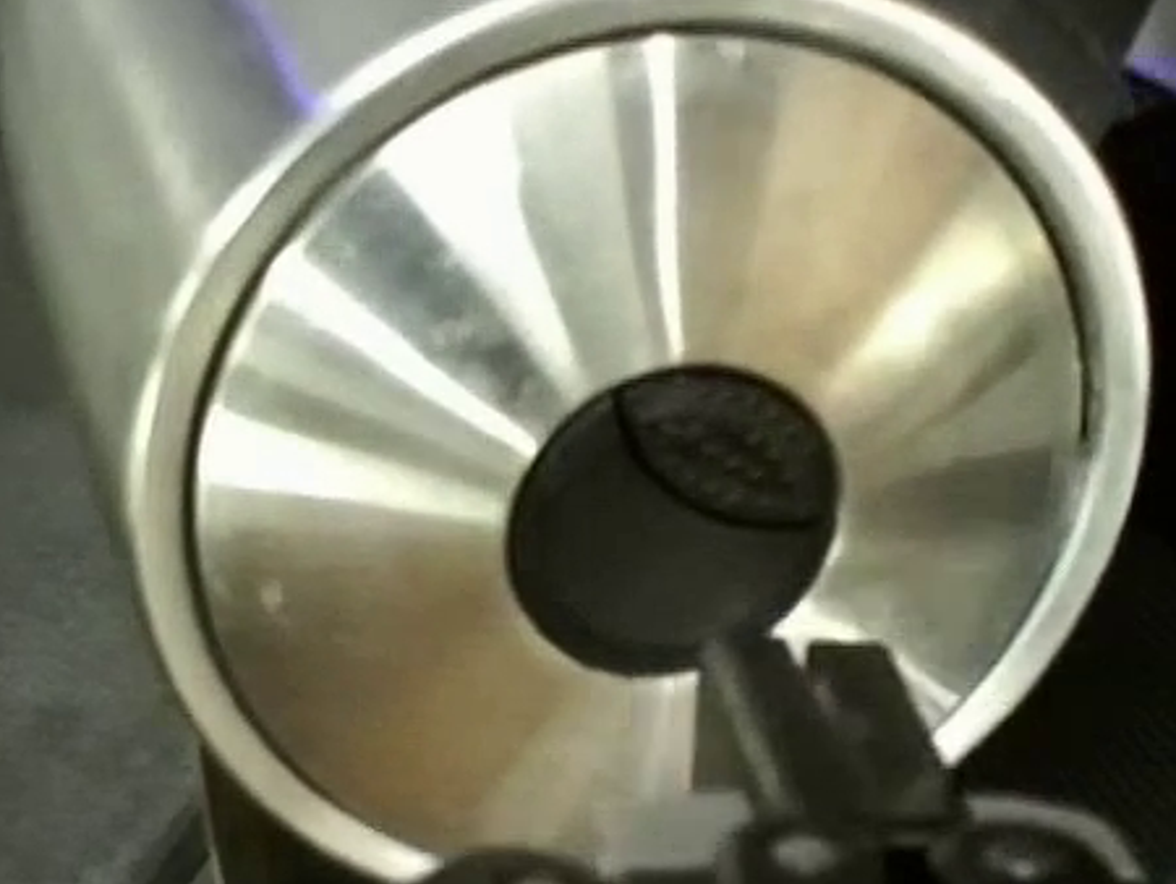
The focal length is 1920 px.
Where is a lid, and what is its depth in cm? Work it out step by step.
Pixel: (657, 380)
Edges: (187, 549), (1081, 320)
Apparent size = sqrt((1081 - 187)**2 + (549 - 320)**2) = 923 px
Real size ~ 10.2 cm
Depth = focal length * real size / apparent size = 1920 * 10.2 / 923 = 21.2 cm
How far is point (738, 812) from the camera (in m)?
0.146
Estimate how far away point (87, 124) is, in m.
0.245
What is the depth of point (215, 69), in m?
0.212
